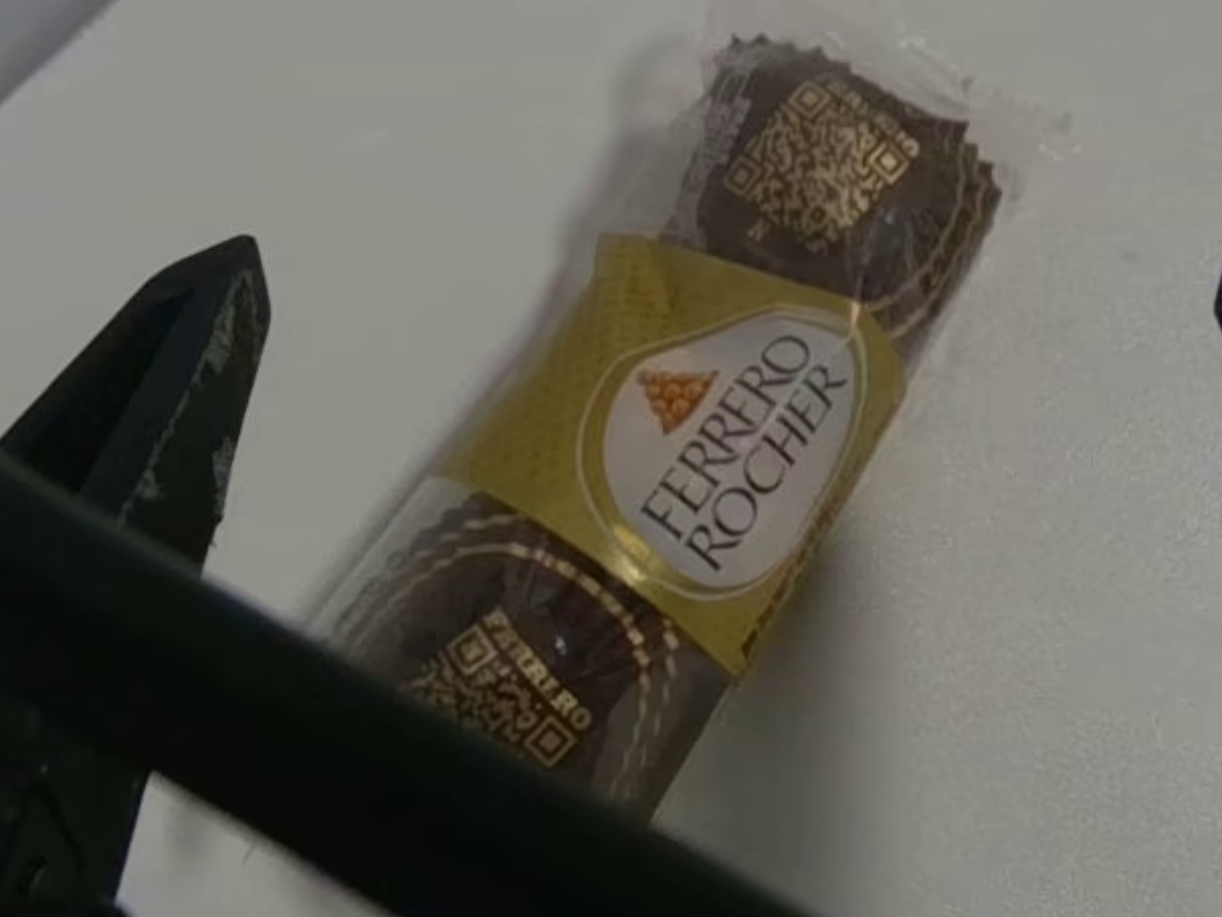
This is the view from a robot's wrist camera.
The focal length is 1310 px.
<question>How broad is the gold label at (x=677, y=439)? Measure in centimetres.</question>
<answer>Around 4 centimeters</answer>
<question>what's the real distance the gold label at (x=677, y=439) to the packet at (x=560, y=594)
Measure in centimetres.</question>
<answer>Around 2 centimeters</answer>
